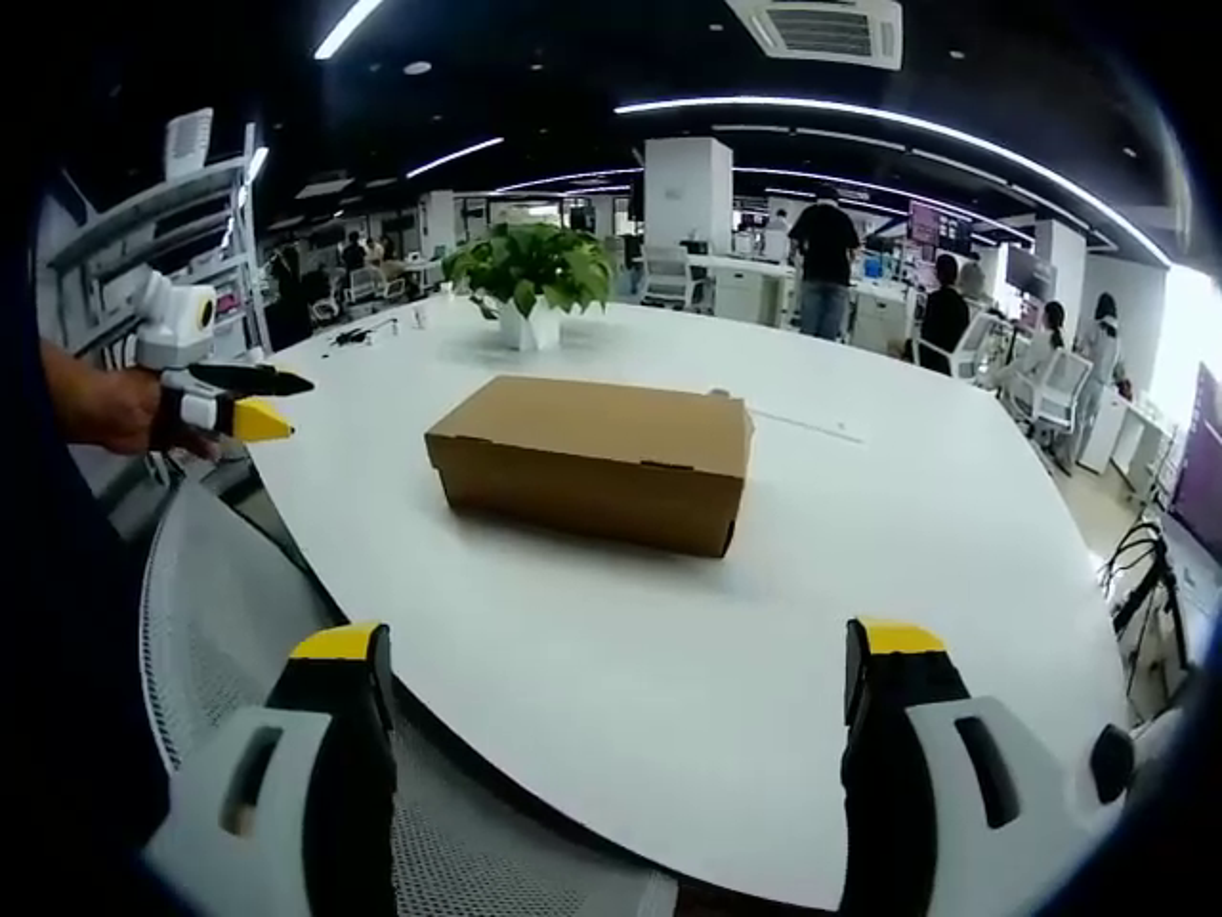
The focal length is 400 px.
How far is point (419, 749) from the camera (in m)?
0.20
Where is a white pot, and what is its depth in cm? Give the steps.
Location: (537, 333)
Edge pixels: (501, 328), (559, 325)
Apparent size = √((559 - 501)² + (328 - 325)²) = 58 px
Physical size ≈ 13.4 cm
Depth = focal length × physical size / apparent size = 400 × 13.4 / 58 = 92.4 cm
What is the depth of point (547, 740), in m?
0.21
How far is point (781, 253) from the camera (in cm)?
476.5
